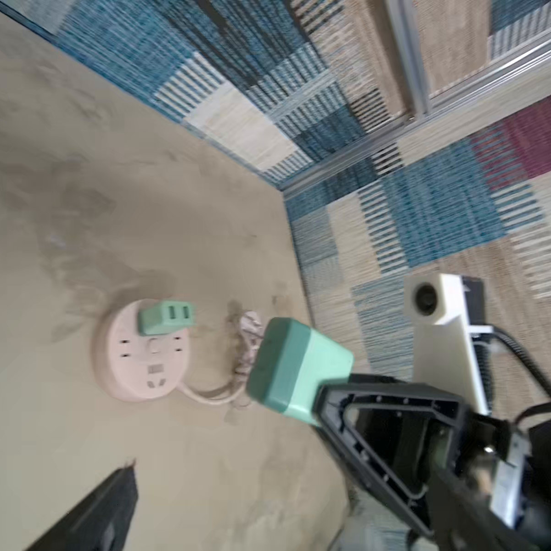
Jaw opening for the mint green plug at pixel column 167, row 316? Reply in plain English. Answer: The mint green plug at pixel column 167, row 316 measures 3.4 cm across.
